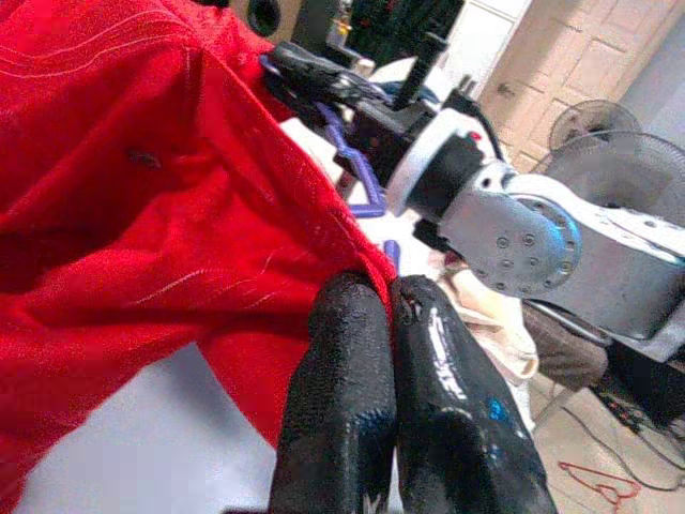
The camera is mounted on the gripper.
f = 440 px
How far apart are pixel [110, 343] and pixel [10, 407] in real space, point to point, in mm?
41
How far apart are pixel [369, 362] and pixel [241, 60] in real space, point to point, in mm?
222
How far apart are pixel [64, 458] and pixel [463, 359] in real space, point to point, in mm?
210
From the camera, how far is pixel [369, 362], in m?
0.063
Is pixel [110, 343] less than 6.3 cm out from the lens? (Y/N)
N.
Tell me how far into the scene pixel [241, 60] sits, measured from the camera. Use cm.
23.6
